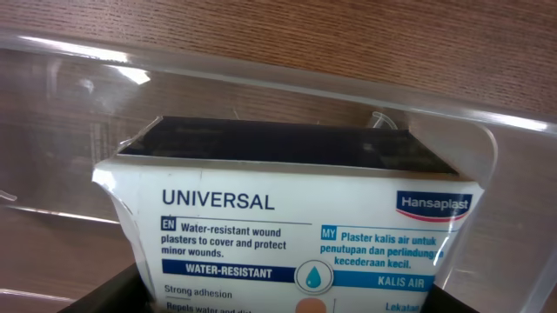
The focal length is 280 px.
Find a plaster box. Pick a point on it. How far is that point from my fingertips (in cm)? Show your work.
Where the fingertips would meet: at (275, 259), depth ≈ 9.5 cm
Plaster box: at (296, 216), depth ≈ 5.8 cm
Ahead = object depth − fingertip depth = 5.8 − 9.5 = -3.7 cm
Right of the fingertips ≈ 0.4 cm
Down from the fingertips ≈ -2.2 cm
Straight-line distance = √(ahead² + right² + down²) = √((-3.7)² + 0.4² + (-2.2)²) = 4.3 cm
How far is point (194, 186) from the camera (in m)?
0.058
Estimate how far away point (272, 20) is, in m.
0.164
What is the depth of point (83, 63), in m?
0.173
